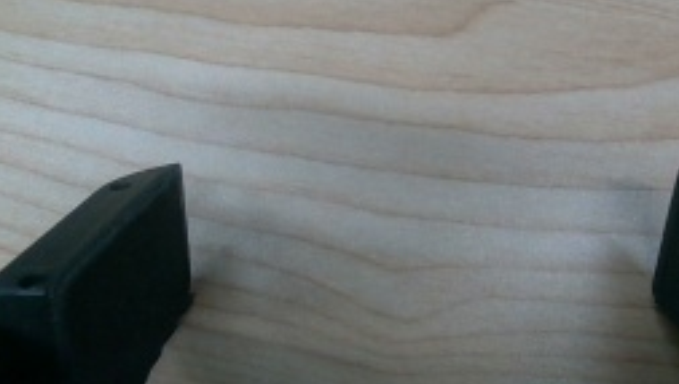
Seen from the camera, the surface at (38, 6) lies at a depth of 13 cm.
